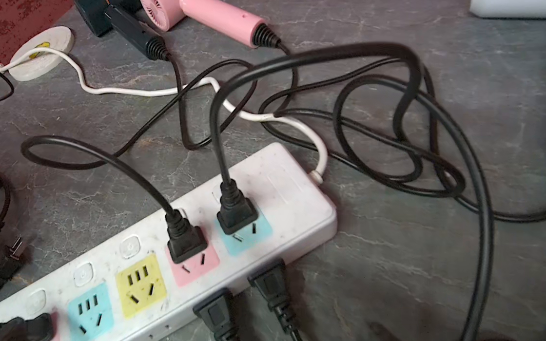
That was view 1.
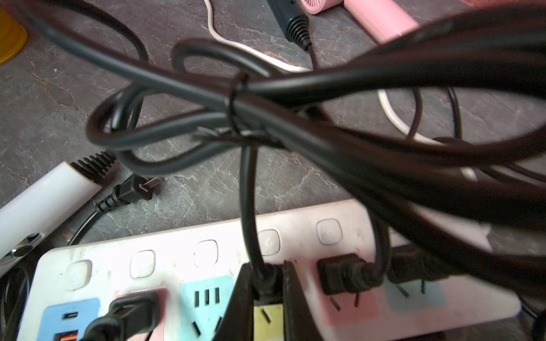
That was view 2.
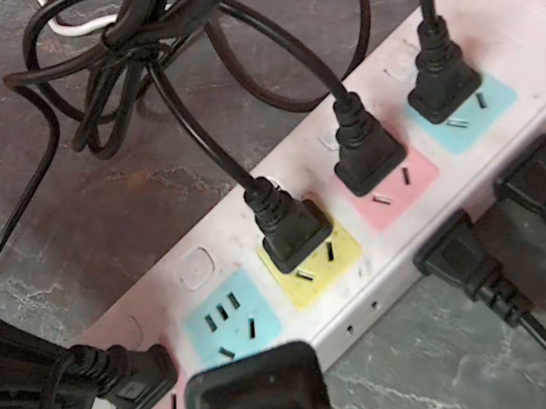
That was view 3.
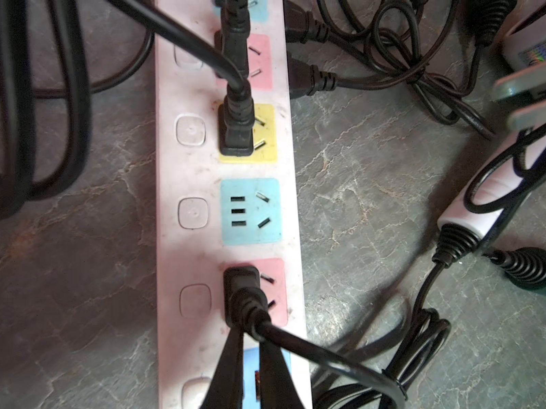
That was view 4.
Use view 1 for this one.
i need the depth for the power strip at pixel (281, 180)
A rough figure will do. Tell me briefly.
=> Around 0.26 m.
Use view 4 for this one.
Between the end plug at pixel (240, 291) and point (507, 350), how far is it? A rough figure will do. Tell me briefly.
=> Approximately 0.25 m.
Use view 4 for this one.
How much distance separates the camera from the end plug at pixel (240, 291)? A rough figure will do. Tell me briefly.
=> About 0.11 m.
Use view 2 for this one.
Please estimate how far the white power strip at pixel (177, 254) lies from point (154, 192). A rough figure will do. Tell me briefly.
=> Looks like 0.07 m.
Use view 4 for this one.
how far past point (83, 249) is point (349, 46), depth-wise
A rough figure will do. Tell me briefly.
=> 0.07 m, approximately.
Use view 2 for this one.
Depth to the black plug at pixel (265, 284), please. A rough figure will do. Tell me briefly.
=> 0.08 m.
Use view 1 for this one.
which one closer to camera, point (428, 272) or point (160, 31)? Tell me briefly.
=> Point (428, 272) is closer to the camera.
